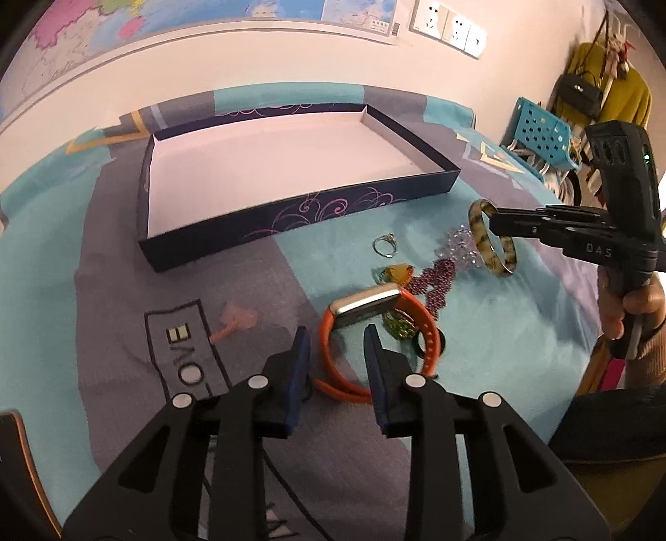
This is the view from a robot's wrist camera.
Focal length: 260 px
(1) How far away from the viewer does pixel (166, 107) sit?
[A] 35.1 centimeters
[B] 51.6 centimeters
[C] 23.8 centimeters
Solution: C
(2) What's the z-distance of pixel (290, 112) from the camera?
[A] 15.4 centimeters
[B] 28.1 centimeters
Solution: B
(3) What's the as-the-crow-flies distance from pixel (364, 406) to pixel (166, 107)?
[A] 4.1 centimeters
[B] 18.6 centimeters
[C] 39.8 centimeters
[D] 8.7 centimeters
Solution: C
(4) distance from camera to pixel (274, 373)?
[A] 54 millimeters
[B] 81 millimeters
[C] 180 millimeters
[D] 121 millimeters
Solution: B
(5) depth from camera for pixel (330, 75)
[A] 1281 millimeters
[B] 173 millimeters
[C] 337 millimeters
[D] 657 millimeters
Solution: C
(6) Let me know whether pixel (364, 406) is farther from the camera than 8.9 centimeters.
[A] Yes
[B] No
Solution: A
